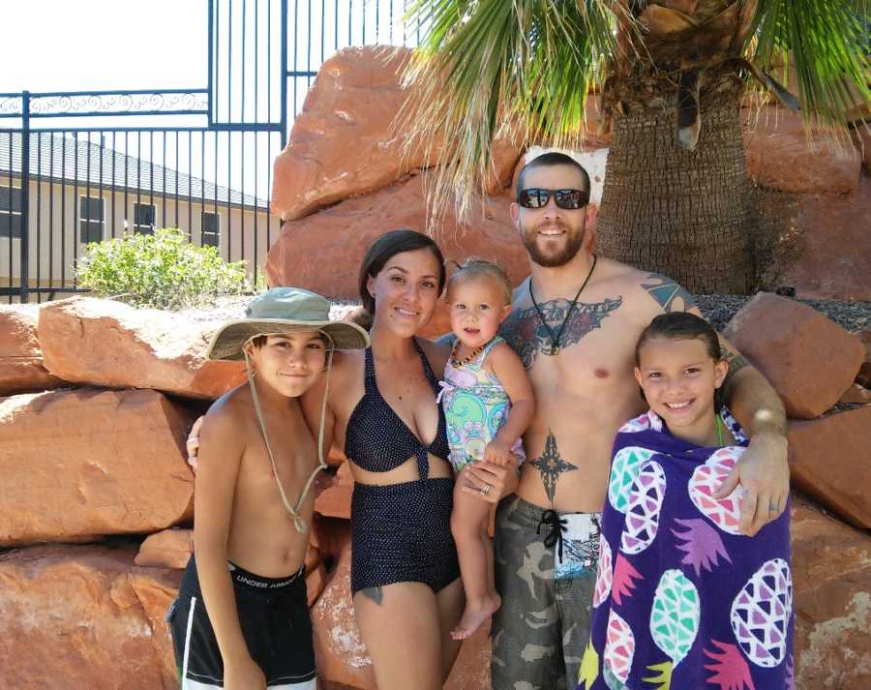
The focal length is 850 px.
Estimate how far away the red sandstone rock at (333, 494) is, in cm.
409.4
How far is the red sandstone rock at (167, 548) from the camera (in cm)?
432.0
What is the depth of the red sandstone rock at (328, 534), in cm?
432.4
